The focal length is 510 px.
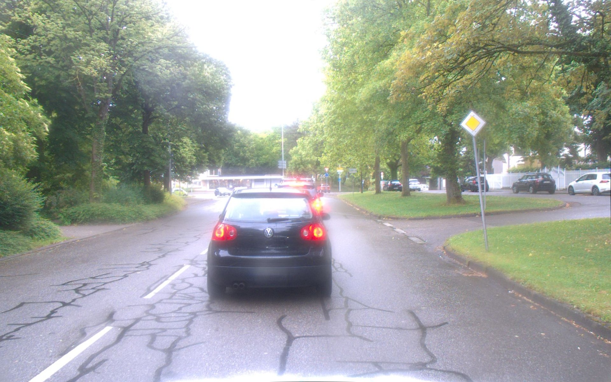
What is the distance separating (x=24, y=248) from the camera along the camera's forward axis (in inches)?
523

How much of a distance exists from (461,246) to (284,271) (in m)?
6.53

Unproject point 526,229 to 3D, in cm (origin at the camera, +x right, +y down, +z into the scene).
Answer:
(591, 109, 1403)

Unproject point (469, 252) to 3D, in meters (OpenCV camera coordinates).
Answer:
(3.39, 1.32, 10.94)

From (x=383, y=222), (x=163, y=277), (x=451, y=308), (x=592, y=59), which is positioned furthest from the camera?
(x=383, y=222)

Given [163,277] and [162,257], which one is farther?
[162,257]

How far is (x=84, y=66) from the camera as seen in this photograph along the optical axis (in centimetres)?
1973

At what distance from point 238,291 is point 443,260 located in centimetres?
580

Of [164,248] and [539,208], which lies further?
[539,208]

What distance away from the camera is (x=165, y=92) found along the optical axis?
29.0 meters

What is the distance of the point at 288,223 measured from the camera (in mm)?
6569

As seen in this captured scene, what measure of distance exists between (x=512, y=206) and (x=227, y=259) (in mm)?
19009

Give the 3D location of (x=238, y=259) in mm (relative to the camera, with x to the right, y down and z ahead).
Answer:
(-908, 869, 6522)

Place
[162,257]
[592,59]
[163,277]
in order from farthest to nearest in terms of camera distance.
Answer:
[592,59], [162,257], [163,277]

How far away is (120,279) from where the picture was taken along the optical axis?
8.70 meters

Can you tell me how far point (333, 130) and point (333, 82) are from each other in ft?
14.0

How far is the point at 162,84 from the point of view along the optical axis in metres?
27.7

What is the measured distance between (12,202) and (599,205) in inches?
862

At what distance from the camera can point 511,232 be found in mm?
13729

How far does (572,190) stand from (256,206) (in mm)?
33365

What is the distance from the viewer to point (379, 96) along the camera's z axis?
23.0 meters

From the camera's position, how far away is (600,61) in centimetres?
1238

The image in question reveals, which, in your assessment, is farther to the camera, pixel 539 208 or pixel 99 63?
pixel 539 208
